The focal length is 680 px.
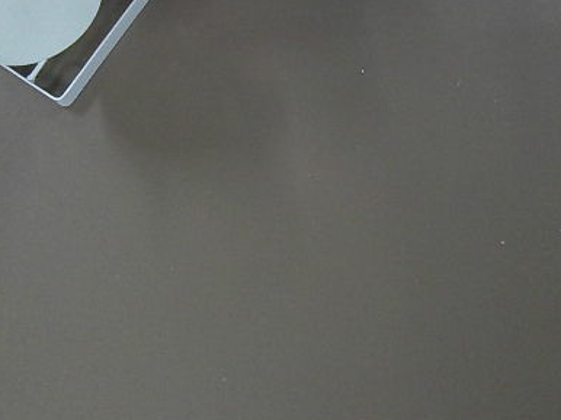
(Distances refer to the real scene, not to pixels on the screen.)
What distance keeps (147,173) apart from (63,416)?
0.150m

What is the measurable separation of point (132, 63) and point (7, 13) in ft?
0.410

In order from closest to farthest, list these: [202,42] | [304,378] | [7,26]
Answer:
1. [7,26]
2. [304,378]
3. [202,42]

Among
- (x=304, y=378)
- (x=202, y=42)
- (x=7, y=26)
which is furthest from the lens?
(x=202, y=42)

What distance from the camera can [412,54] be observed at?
0.420 m

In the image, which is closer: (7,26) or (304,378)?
(7,26)

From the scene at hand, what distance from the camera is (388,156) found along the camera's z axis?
0.411 metres

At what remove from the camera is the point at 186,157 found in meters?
0.418

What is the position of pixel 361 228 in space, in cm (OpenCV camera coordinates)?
(4.8, 1.1, 40.6)

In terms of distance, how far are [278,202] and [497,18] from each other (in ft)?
0.594

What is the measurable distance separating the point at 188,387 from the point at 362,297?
0.374ft

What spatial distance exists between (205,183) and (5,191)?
126 mm

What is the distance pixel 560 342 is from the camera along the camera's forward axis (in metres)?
0.390

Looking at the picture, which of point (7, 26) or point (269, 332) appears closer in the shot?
point (7, 26)

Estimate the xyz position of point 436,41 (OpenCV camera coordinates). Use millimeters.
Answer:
(98, -106, 420)

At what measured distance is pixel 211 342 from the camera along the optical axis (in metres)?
0.402

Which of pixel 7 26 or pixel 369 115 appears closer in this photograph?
pixel 7 26

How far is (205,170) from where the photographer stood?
0.417 metres

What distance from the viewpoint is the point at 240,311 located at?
403 mm

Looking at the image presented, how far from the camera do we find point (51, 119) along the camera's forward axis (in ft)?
1.401

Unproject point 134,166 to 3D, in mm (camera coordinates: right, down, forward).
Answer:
(-91, -27, 419)

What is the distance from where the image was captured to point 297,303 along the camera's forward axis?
40.2 centimetres

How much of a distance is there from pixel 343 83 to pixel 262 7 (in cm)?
7.3
